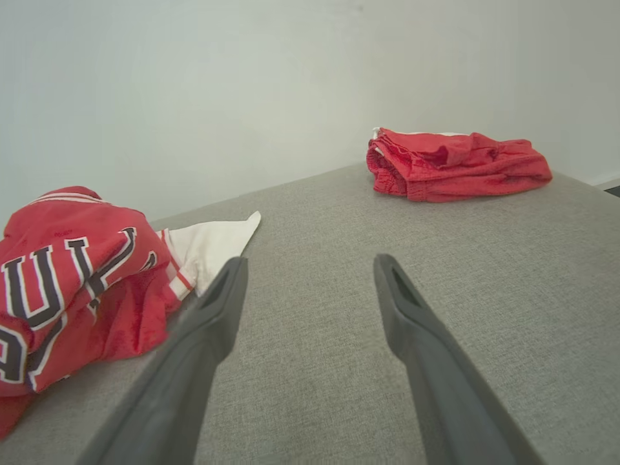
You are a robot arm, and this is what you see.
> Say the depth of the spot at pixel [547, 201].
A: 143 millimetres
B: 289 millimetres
B: 289 millimetres
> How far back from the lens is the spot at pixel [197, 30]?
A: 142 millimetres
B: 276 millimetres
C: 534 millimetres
C: 534 millimetres
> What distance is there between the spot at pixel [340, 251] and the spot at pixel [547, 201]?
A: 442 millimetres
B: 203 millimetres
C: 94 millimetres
B: 203 millimetres
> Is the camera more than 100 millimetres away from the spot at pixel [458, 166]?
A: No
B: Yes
B: Yes
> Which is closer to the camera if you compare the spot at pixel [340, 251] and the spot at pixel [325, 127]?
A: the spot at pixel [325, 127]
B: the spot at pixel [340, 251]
B: the spot at pixel [340, 251]
